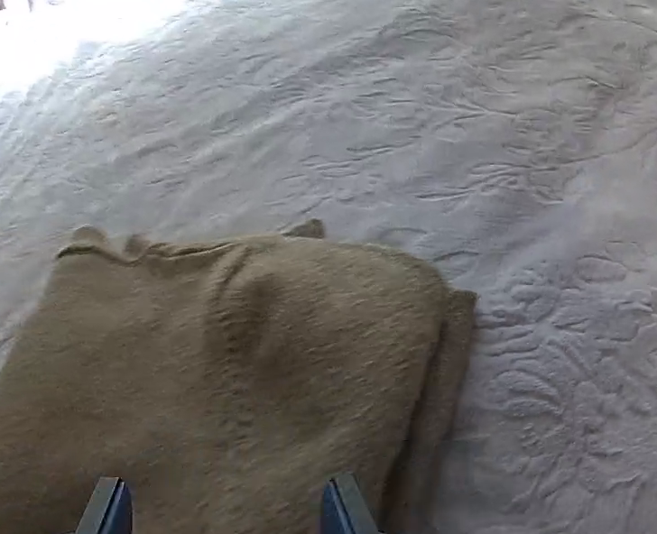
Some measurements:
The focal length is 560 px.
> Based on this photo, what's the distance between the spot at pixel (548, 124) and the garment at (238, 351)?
21.2 cm.
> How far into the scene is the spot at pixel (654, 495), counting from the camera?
13.4 cm.
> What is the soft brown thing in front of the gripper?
A folded piece of fabric
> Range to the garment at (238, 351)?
18.1 cm.
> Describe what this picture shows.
A folded brown cloth lies on a pale, textured cover, with the tips of two gripper fingers showing at the bottom edge.
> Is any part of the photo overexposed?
Yes, the top left corner
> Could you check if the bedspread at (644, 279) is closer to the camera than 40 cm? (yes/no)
Yes.
